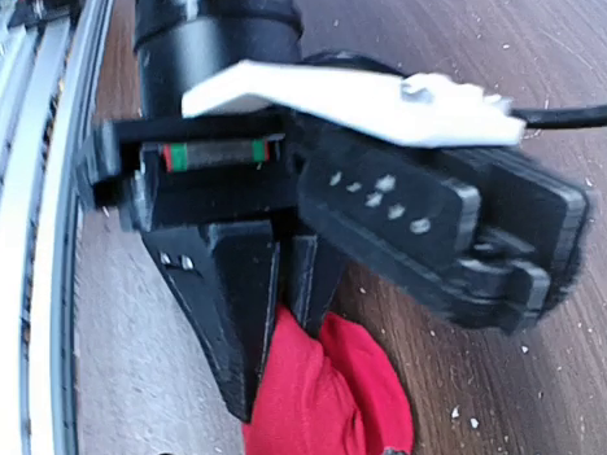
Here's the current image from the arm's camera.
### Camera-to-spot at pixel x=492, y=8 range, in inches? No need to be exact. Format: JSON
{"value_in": 12}

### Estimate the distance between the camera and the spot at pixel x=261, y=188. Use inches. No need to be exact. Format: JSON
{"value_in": 5}

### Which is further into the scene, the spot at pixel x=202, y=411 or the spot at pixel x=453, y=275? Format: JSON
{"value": "spot at pixel x=202, y=411"}

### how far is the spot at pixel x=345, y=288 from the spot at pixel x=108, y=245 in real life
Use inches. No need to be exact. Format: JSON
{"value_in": 5}

